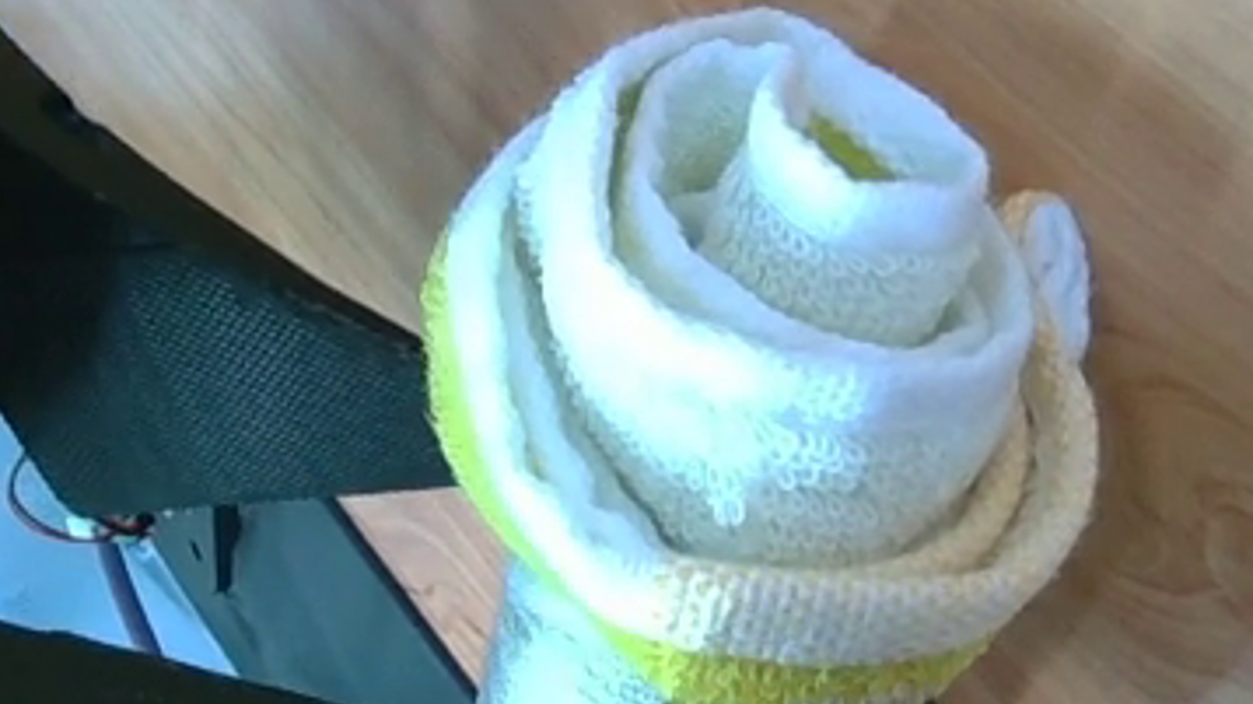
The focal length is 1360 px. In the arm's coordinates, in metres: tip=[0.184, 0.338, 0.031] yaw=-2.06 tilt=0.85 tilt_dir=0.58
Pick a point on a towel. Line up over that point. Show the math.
Towel: pixel (757, 390)
Spot straight below the gripper: (940, 593)
Offset right in the picture ≈ 0.025 m (as if seen from straight overhead; perspective puts the point's pixel left of the landing spot)
Offset up in the picture ≈ 0.051 m
Picture right, in the arm's axes = (cos(yaw), sin(yaw)) = (cos(-2.06), sin(-2.06)) = (-0.470, -0.883)
Picture up, in the arm's axes = (-sin(yaw), cos(yaw)) = (0.883, -0.470)
Move = offset right × picture right + offset up × picture up = 0.025 × (-0.470, -0.883) + 0.051 × (0.883, -0.470) = (0.033, -0.046) m
New position = tip + move = (0.184, 0.338) + (0.033, -0.046) = (0.217, 0.292) m
Distance to move = √(0.033² + (-0.046)²) = 0.057 m
Lined up to begin with (within 0.02 m)? 0.057 ≥ 0.02, so no
